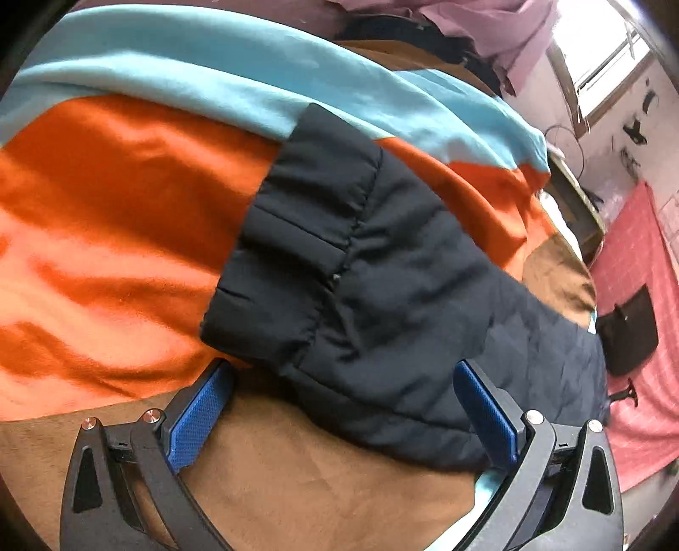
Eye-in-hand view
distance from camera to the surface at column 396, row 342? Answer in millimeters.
112 millimeters.
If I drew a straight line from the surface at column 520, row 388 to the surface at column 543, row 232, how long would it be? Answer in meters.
0.332 meters.
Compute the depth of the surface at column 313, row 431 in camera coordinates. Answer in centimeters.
10.9 centimeters.
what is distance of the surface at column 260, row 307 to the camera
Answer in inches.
3.6 inches.
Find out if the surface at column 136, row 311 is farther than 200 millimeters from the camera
No.
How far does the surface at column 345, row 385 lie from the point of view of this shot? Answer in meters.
0.098 meters.
